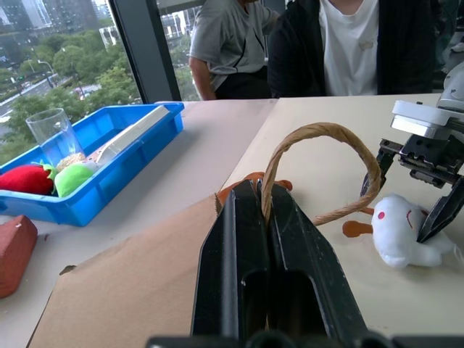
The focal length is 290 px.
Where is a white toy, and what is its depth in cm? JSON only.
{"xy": [399, 219], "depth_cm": 25.5}
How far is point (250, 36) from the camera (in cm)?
115.8
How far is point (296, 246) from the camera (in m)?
0.064
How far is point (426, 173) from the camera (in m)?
0.261
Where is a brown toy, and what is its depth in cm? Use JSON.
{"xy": [18, 232], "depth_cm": 35.5}
